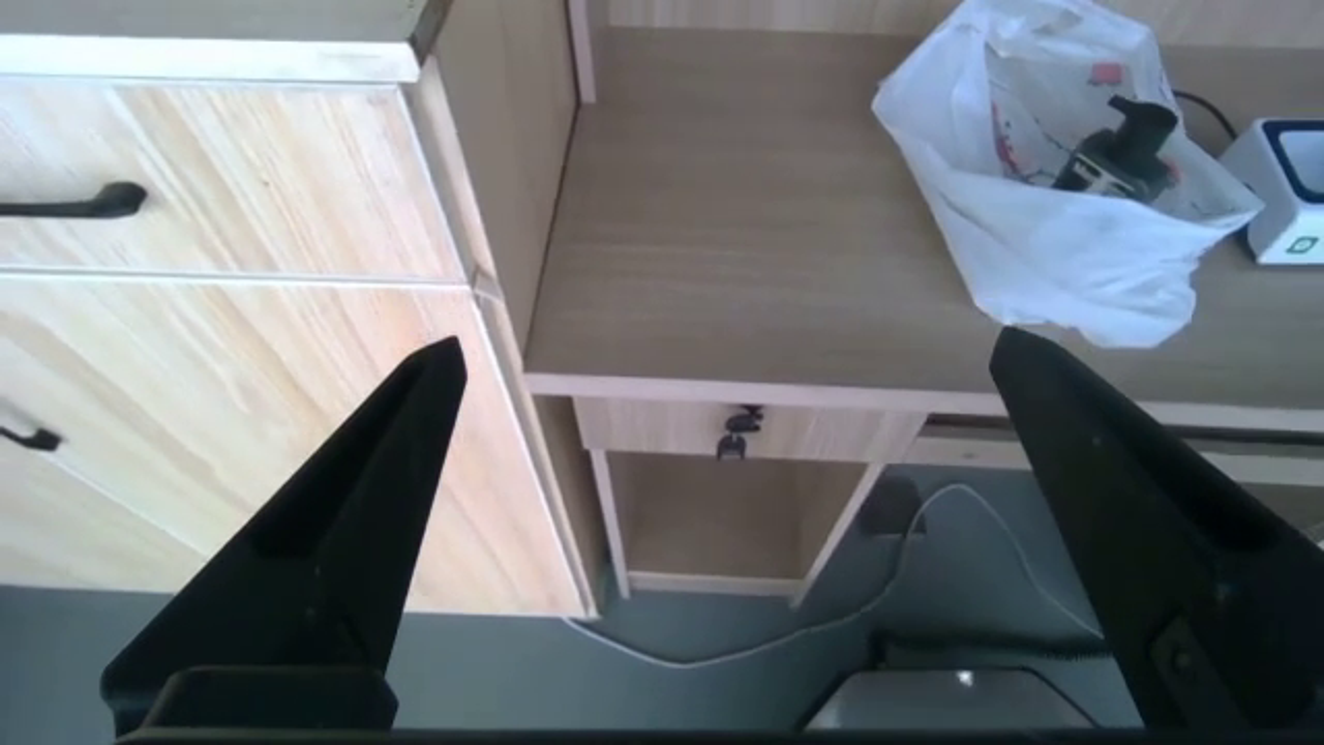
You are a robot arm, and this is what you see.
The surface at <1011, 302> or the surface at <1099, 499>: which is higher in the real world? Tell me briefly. It's the surface at <1099, 499>.
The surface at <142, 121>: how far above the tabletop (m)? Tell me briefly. Its height is 0.213 metres.
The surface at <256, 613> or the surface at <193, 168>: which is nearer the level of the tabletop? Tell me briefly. The surface at <193, 168> is lower.
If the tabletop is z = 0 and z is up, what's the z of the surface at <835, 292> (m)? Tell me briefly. It's 0.000 metres up.
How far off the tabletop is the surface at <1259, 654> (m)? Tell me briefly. It's 0.331 metres up.
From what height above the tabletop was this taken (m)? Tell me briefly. It's 0.407 metres up.
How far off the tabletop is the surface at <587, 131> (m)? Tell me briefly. It's 0.000 metres up.
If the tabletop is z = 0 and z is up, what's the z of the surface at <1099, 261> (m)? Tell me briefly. It's 0.072 metres up.
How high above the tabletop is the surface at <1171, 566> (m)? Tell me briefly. It's 0.325 metres up.
